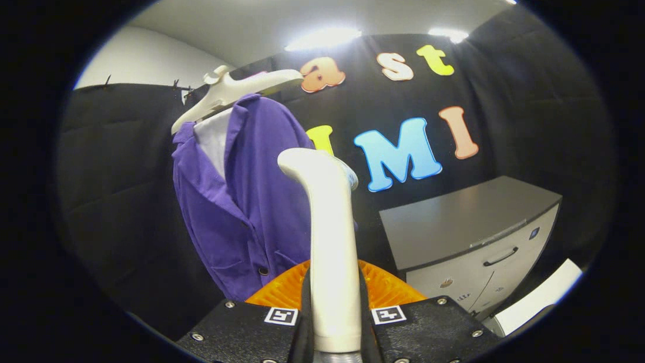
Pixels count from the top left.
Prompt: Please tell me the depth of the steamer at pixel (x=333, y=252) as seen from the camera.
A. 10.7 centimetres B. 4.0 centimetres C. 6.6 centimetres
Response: A.

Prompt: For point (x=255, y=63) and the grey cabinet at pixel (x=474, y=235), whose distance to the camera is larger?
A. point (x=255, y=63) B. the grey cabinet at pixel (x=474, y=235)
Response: A.

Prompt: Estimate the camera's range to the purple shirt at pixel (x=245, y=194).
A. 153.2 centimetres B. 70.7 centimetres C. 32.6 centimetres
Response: C.

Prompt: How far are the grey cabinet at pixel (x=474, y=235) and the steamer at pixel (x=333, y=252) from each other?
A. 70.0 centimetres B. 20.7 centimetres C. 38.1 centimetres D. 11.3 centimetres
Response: C.

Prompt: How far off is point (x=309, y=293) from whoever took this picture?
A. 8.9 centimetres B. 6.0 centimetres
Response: A.

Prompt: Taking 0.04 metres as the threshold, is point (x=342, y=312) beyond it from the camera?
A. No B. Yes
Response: B.

